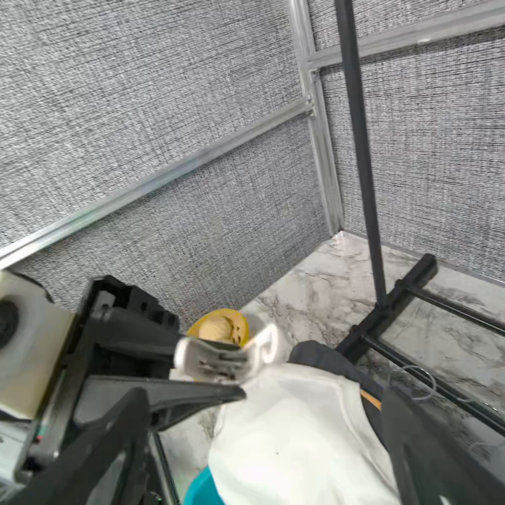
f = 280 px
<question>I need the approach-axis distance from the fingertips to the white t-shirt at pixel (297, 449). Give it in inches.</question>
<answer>It's 5.9 in.</answer>
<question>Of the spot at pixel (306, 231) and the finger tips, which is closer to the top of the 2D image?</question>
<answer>The spot at pixel (306, 231) is nearer the top of the 2D image than the finger tips.</answer>
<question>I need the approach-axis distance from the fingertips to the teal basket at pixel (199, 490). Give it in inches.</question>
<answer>It's 5.4 in.</answer>
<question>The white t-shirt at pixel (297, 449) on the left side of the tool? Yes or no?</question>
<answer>no</answer>
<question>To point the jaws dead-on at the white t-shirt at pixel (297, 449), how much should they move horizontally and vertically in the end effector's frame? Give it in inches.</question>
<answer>Move 1.5 in right and 11.4 in down.</answer>
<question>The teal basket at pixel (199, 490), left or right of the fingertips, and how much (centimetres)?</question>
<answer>9.1 cm left, approximately.</answer>
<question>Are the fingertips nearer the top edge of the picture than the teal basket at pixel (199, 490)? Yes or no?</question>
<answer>Yes.</answer>
